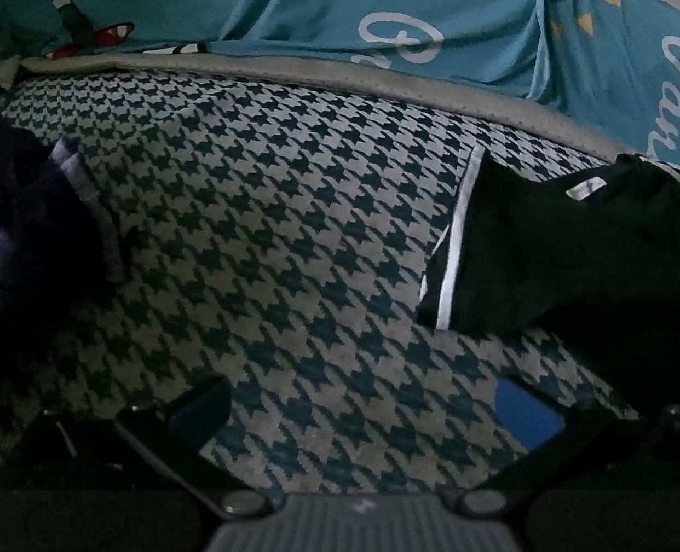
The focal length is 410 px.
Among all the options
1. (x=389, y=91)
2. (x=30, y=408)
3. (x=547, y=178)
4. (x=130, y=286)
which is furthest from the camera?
(x=389, y=91)

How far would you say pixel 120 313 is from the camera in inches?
7.42

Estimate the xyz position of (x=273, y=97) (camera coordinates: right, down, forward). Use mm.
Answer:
(-55, -144, 306)

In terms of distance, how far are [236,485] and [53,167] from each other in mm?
189

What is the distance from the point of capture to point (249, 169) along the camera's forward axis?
25.2 cm

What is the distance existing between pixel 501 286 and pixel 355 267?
0.08m

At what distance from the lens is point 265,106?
0.972 ft

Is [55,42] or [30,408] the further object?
[55,42]

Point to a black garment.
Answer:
(573, 258)

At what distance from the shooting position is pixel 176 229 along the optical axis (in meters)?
0.22

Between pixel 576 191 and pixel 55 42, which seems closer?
pixel 576 191

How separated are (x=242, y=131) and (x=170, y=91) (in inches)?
3.95

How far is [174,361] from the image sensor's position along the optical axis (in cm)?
17.8

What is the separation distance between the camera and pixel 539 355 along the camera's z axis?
193 millimetres

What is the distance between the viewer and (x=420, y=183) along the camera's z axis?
25.5 centimetres

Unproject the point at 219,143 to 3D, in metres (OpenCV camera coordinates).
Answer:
(-0.084, -0.092, 0.266)

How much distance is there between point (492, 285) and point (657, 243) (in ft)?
0.50

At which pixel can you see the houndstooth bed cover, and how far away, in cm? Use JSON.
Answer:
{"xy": [272, 236], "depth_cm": 22.3}

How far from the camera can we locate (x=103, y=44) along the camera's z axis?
34.5 cm

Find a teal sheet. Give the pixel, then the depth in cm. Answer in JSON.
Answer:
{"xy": [299, 0], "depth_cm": 30.5}
